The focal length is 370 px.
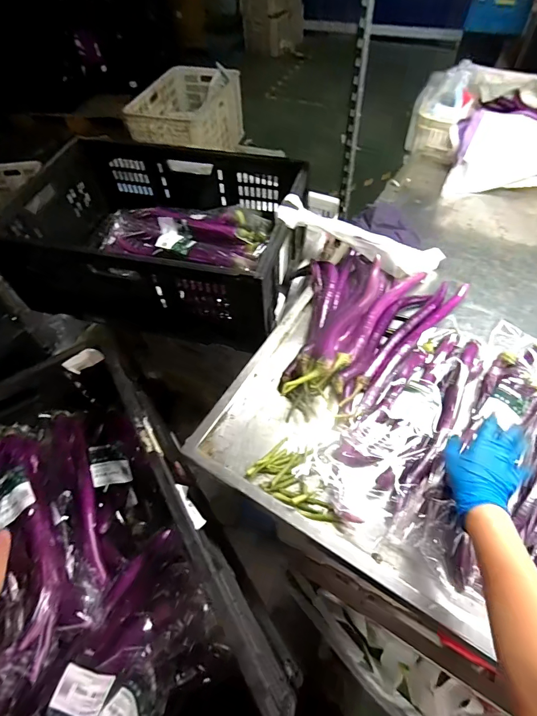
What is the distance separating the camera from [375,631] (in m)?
1.063

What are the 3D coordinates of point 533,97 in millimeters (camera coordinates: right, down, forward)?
(829, -815, 1169)

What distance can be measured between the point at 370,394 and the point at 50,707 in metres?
0.569

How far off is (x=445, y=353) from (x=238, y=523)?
675mm

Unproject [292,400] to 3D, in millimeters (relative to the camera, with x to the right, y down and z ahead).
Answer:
(41, 73, 644)

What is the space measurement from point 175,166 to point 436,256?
3.047ft

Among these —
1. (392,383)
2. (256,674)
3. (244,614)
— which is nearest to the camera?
(256,674)

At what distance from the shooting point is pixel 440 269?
0.846 metres

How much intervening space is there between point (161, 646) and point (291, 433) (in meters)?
0.323

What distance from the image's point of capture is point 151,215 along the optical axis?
97.2 centimetres

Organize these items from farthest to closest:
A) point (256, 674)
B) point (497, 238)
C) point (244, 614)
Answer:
1. point (497, 238)
2. point (244, 614)
3. point (256, 674)

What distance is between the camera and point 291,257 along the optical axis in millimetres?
896

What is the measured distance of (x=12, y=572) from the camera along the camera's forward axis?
49.8cm

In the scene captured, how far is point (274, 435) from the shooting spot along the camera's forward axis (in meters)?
0.618

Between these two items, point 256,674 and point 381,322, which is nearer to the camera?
point 256,674

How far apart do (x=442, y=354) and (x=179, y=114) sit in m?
2.038

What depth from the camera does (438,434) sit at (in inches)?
23.10

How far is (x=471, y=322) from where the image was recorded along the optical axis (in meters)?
0.746

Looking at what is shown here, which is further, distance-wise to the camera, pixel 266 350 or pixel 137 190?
pixel 137 190

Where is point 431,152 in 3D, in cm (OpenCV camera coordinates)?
(48.1, -60.5, 110.2)

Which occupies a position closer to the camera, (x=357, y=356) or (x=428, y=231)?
(x=357, y=356)

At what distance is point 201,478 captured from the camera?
0.968m
